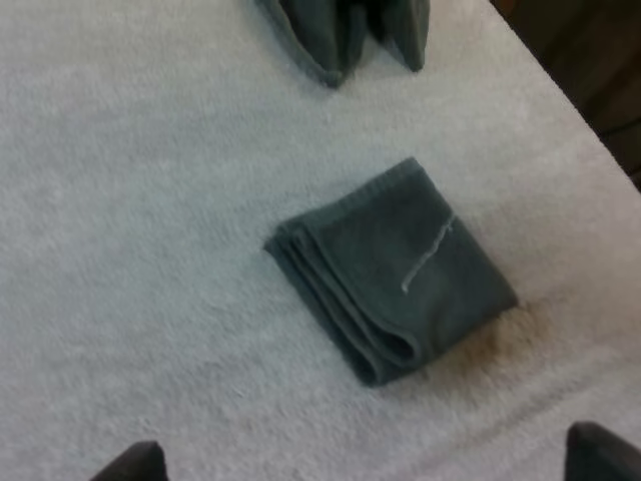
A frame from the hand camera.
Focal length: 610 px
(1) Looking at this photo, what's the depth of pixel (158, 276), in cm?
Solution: Approx. 37.1 cm.
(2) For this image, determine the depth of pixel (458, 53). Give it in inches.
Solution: Approx. 22.7 in.
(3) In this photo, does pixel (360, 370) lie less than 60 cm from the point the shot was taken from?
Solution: Yes.
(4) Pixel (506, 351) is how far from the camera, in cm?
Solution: Approx. 41.3 cm.
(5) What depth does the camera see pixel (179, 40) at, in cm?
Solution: Approx. 48.4 cm.
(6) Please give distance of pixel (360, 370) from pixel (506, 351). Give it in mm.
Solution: Approx. 108 mm.
